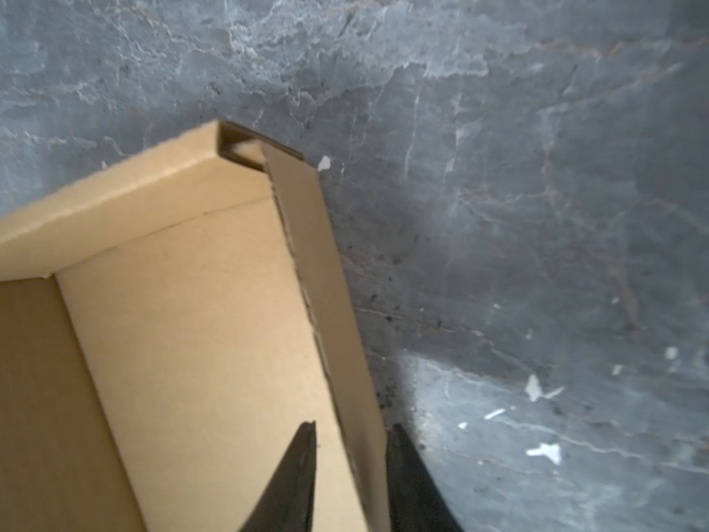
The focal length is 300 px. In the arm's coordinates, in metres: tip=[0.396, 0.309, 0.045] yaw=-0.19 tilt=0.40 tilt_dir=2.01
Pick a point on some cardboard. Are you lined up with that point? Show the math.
Cardboard: at (153, 329)
Where the gripper would land: (356, 436)
Gap right in the picture ≈ -0.108 m
Gap up in the picture ≈ 0.015 m
Picture right, in the arm's axes = (cos(yaw), sin(yaw)) = (cos(-0.19), sin(-0.19)) = (0.982, -0.189)
Picture up, in the arm's axes = (-sin(yaw), cos(yaw)) = (0.189, 0.982)
Move = gap right * picture right + gap up * picture up = -0.108 * (0.982, -0.189) + 0.015 * (0.189, 0.982) = (-0.103, 0.035) m
Goal = tip + move = (0.396, 0.309) + (-0.103, 0.035) = (0.293, 0.344) m
Length of the move = sqrt((-0.103)^2 + 0.035^2) = 0.109 m
Lined up (within 0.02 m)? 0.109 >= 0.02, so no
